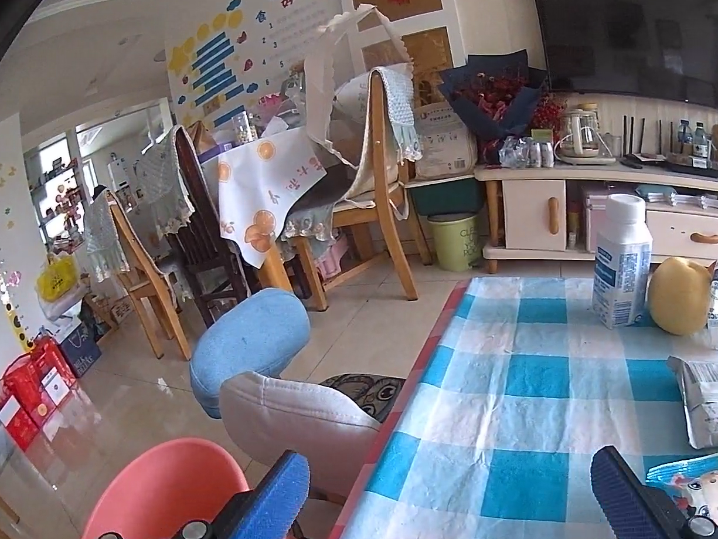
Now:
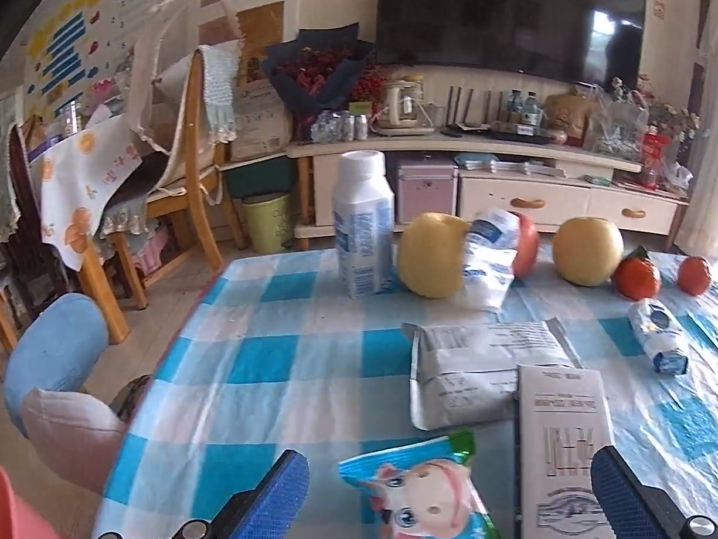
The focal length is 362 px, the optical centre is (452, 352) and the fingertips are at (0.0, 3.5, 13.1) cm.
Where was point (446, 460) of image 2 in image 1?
out of view
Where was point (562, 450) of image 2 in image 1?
out of view
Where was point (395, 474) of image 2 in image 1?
[689, 481]
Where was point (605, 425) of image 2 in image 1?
out of view
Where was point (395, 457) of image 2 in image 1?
[683, 468]
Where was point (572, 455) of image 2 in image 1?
out of view
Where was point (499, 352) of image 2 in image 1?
out of view
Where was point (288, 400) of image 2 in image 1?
[572, 415]
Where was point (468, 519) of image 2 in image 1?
out of view
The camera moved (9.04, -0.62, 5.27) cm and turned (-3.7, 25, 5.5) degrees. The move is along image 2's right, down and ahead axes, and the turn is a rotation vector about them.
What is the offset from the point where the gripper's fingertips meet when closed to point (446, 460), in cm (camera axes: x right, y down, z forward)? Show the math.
Same point in image 1: out of view, so can't triangulate
Depth ≈ 17.9 cm
Right of the camera ≈ -0.3 cm
Down from the camera ≈ 5.5 cm
Offset = (right, down, depth) - fingertips = (-0.3, 5.5, 17.9) - (0.0, 3.5, 13.1) = (-0.3, 2.0, 4.8) cm
Is that point where the fingertips would close? no
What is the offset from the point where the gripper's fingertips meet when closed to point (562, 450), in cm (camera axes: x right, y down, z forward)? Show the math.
Same point in image 1: out of view, so can't triangulate
Depth ≈ 18.0 cm
Right of the camera ≈ 5.8 cm
Down from the camera ≈ 5.1 cm
Offset = (right, down, depth) - fingertips = (5.8, 5.1, 18.0) - (0.0, 3.5, 13.1) = (5.8, 1.6, 4.9) cm
Is that point where the fingertips would close? no
